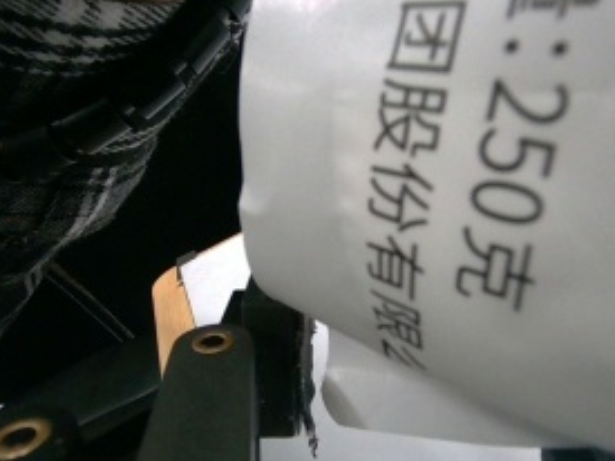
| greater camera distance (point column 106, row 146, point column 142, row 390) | point column 142, row 390 |
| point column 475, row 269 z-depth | 52 mm |
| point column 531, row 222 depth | 46 mm |
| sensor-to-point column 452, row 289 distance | 55 mm |
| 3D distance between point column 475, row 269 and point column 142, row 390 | 371 mm |
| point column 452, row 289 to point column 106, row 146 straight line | 93 mm |
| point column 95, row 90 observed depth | 106 mm |
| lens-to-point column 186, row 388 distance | 68 mm |
